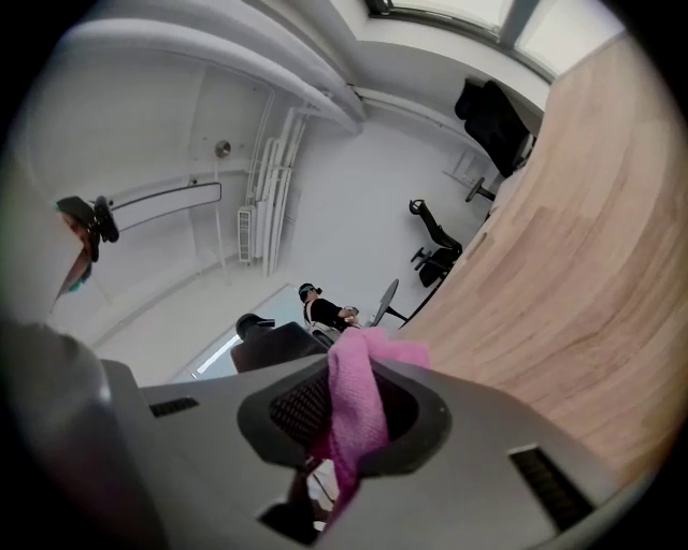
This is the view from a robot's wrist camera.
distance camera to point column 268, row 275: 2.86 meters
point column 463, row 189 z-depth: 1.45 meters
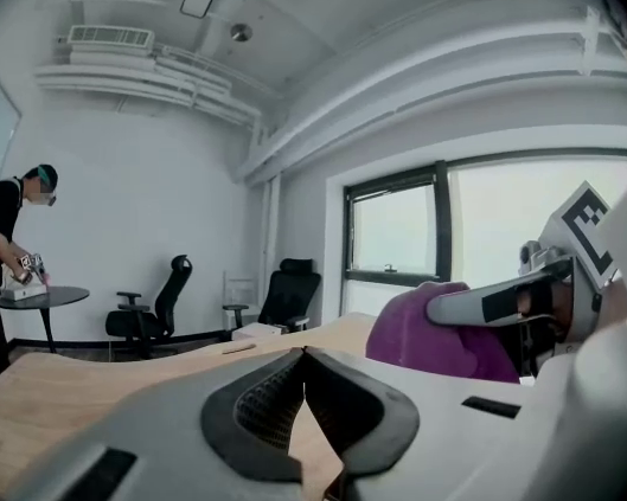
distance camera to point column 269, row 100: 1.87 meters
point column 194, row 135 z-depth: 1.66 meters
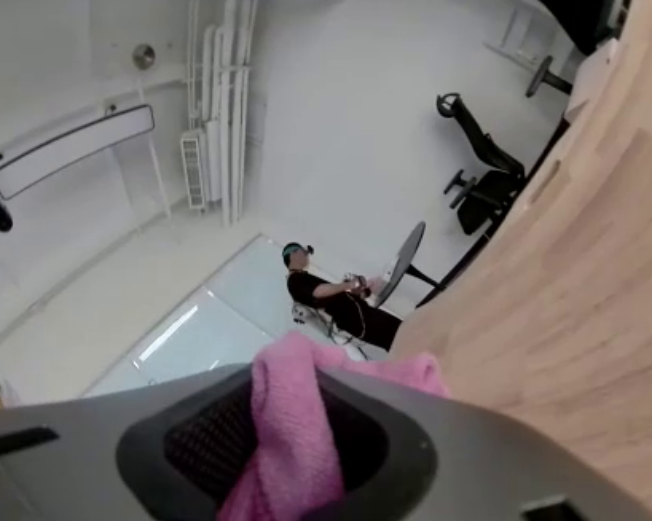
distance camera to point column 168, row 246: 2.51 meters
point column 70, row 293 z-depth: 1.76 meters
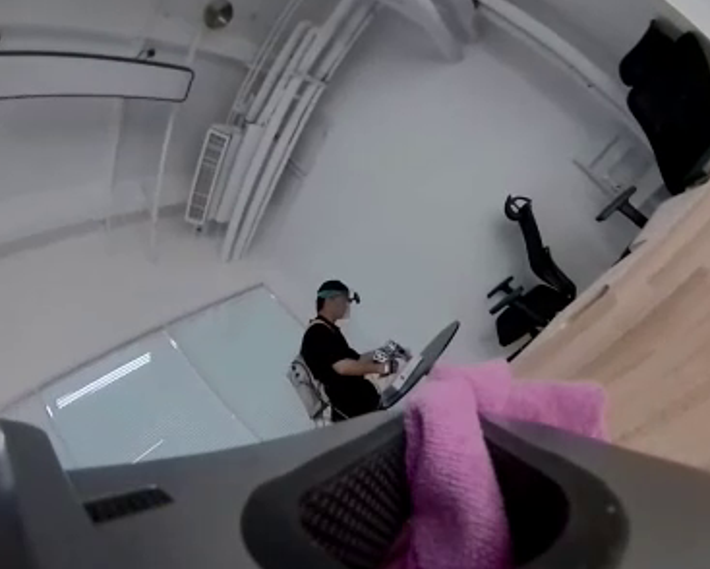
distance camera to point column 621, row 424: 0.19 meters
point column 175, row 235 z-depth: 2.85 meters
